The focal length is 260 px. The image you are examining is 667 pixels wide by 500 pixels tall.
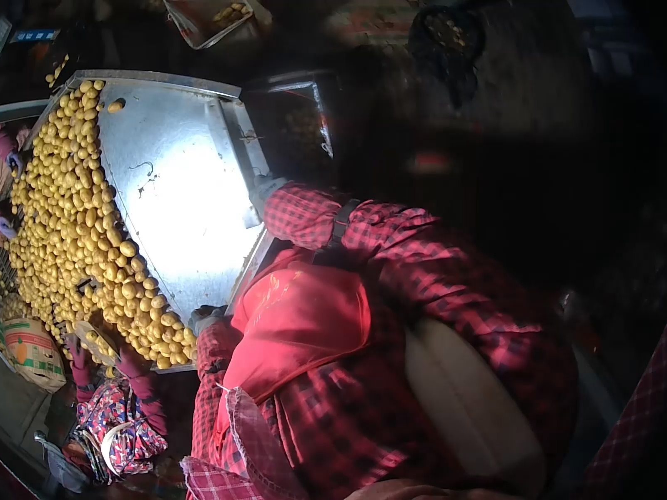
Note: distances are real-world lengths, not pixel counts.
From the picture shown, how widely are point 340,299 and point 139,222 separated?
0.60 metres

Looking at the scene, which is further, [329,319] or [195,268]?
[195,268]

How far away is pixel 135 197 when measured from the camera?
507 mm

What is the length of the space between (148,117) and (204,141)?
18.0cm

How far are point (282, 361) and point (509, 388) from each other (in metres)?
0.17

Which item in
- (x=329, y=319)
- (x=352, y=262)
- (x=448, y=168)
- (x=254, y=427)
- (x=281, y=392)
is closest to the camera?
(x=254, y=427)

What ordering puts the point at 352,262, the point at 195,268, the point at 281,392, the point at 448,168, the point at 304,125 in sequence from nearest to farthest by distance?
1. the point at 281,392
2. the point at 352,262
3. the point at 195,268
4. the point at 304,125
5. the point at 448,168

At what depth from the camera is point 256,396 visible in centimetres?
16.7

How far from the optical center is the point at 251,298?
0.46 m

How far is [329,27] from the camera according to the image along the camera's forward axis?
0.88 m

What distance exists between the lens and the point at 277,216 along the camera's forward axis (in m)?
0.42

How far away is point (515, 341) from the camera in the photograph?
12.1cm

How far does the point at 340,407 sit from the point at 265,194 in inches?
16.05

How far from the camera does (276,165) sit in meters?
0.99

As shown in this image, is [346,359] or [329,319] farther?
[329,319]

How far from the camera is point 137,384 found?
59.6 centimetres

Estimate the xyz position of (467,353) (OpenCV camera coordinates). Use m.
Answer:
(0.091, 0.069, 0.145)

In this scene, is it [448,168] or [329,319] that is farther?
[448,168]

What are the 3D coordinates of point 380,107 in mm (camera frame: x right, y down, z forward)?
(238, -681, 1085)

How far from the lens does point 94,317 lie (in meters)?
0.60

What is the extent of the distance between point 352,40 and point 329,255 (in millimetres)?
1126

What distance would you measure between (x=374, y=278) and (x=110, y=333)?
2.963 feet

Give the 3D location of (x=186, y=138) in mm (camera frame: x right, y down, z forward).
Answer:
(-331, -255, 476)
